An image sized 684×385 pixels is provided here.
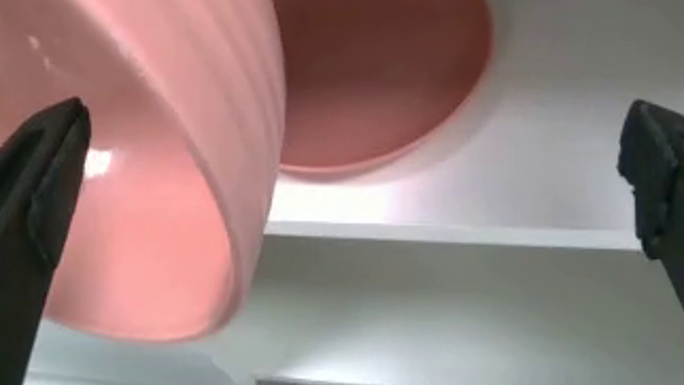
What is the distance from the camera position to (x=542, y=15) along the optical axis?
0.351m

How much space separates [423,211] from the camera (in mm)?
317

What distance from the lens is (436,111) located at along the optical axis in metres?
0.326

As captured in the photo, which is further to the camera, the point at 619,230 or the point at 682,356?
the point at 682,356

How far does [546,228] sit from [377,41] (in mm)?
132

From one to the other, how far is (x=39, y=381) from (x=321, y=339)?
0.362m

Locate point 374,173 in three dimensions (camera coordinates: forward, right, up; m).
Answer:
(0.331, 0.015, 0.009)

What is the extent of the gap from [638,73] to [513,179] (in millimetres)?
80

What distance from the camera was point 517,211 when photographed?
308mm

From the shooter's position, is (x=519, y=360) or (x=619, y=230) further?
(x=519, y=360)

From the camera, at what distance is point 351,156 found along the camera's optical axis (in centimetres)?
32.4

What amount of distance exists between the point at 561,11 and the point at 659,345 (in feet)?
0.957

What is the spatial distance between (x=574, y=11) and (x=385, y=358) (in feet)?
1.056

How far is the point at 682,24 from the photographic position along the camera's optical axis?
33.2 cm

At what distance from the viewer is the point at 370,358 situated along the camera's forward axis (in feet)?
1.866

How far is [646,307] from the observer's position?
536 millimetres

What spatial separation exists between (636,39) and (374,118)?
0.428 feet

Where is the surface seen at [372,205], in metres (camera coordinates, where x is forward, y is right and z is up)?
(0.323, 0.014, -0.006)

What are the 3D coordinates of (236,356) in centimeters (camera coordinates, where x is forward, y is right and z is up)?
(59.3, -8.9, -13.8)

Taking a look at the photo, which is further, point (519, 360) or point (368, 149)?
point (519, 360)

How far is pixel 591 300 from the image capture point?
1.792 feet
